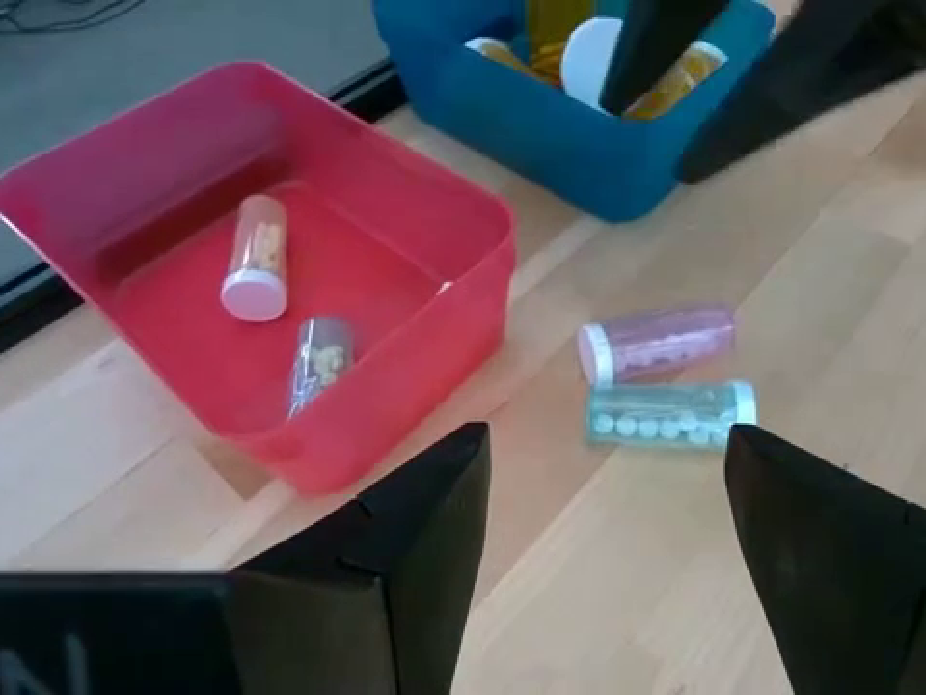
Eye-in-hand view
Measured left/right from the fingertips, the teal bottle at (670, 414) sits 36 millimetres right.
To line the gripper up with the red bin at (433, 201) in its own frame, it must move 26 millimetres up.
To be level with the white cap, the gripper must still advance 172 millimetres.
The approach depth from the fingertips to the teal bottle at (670, 414) is about 125 millimetres.
From the viewpoint of this photo, the pink bottle at (658, 344) is 257 millimetres away.
The off-center distance of the pink bottle at (658, 344) from the gripper centerline is 34 millimetres right.
From the fingertips, the distance to the blue bin at (593, 170) comes to 224 millimetres.
